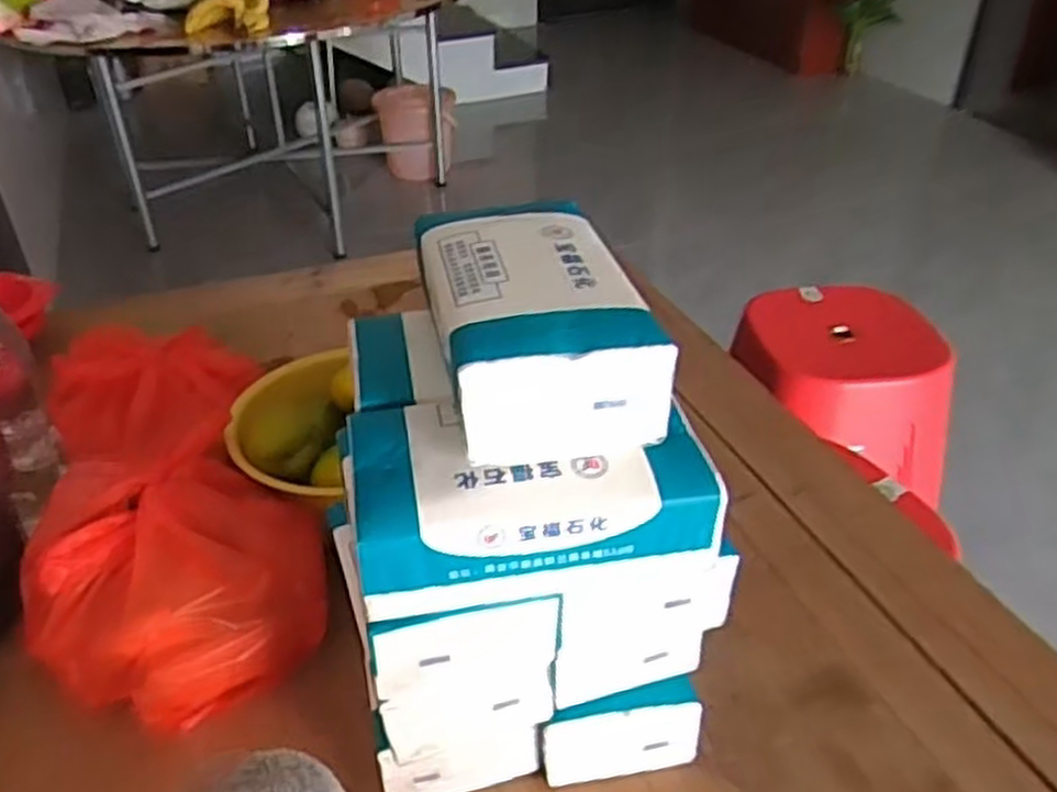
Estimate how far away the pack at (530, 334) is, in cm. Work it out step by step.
Edge pixels: (440, 346), (677, 346)
Actual size ≈ 11.3 cm
Size in pixels = 677 − 440 = 237 px
Focal length ≈ 880 px
Depth = focal length × actual size / size in pixels = 880 × 11.3 / 237 = 42.0 cm
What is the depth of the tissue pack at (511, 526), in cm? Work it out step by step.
Edge pixels: (351, 521), (713, 462)
Actual size ≈ 16.8 cm
Size in pixels = √((713 − 351)² + (521 − 462)²) = 367 px
Depth = focal length × actual size / size in pixels = 880 × 16.8 / 367 = 40.3 cm
